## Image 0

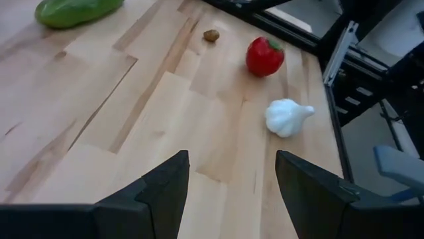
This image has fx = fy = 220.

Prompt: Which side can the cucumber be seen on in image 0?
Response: Left.

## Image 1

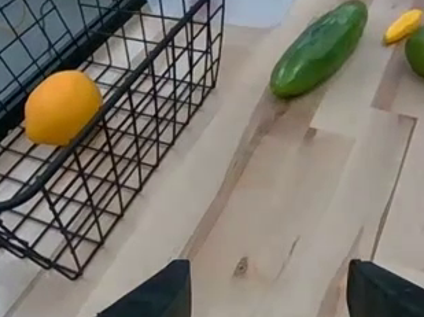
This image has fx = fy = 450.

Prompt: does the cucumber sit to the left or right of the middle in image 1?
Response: Right.

